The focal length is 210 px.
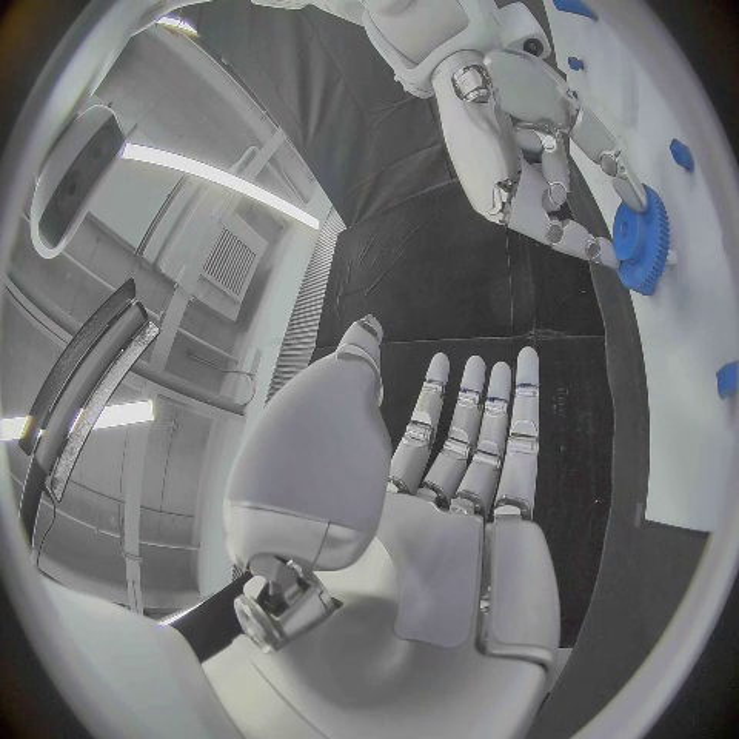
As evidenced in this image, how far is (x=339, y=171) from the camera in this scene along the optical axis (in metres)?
1.066

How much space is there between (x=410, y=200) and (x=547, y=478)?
121.3 centimetres

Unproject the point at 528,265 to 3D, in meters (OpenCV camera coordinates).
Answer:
(0.532, -0.286, 0.562)

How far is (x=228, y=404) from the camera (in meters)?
1.632

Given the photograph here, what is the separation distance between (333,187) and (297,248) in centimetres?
95.9

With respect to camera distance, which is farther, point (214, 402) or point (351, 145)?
point (214, 402)

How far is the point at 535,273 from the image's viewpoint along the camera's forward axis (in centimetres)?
54.3

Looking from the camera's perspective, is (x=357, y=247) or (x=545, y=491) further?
(x=357, y=247)

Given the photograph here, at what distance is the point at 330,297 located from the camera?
1.272 meters

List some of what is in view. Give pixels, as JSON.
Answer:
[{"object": "gear", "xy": [641, 237]}]

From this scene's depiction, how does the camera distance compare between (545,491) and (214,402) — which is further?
(214,402)

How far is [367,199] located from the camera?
119.2 centimetres

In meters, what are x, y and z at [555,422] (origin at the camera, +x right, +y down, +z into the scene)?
(0.479, 0.110, 0.418)

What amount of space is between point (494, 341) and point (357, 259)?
2.935ft

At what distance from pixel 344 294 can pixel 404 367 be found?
1.954ft

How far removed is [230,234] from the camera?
1646 mm

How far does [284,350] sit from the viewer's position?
4.930ft

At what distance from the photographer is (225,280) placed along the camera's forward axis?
5.701ft
